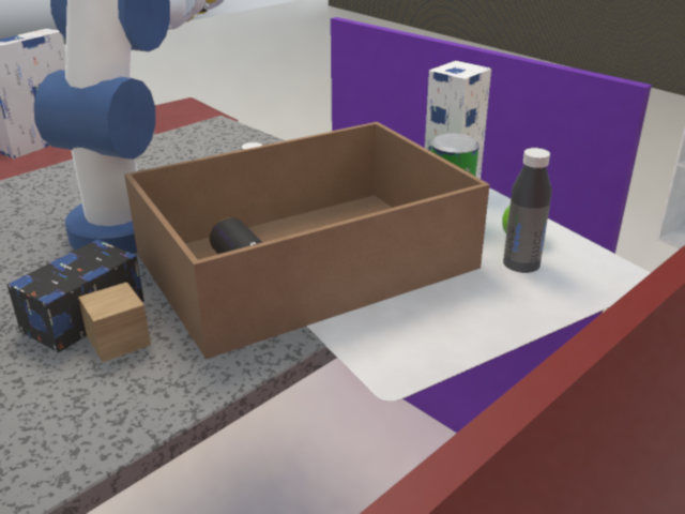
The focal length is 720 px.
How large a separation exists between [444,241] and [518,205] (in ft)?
0.34

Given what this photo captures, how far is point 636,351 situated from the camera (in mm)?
423

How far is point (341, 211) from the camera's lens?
1.08 m

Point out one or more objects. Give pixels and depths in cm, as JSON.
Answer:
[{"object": "box", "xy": [62, 287], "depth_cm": 78.9}, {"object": "block", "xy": [115, 321], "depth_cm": 76.7}, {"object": "bottle", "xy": [528, 213], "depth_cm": 89.2}]

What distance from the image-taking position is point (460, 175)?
3.021 feet

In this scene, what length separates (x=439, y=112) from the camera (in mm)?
1081

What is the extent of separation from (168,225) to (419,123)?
0.85m

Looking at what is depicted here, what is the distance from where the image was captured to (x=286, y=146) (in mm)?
1012

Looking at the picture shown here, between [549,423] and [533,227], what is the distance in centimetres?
57.0

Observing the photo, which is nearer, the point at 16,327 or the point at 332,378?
the point at 16,327

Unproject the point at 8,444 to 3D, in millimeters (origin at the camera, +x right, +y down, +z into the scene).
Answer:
(-313, 176, 675)

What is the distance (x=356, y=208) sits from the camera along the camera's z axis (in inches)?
42.99

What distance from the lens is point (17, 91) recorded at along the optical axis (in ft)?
5.67

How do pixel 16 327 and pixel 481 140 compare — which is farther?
pixel 481 140

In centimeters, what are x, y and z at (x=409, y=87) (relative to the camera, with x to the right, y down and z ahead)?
(14.0, -35.5, 150.8)

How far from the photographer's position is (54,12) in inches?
36.26

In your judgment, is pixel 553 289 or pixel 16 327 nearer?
pixel 16 327

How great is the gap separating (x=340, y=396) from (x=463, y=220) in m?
1.13
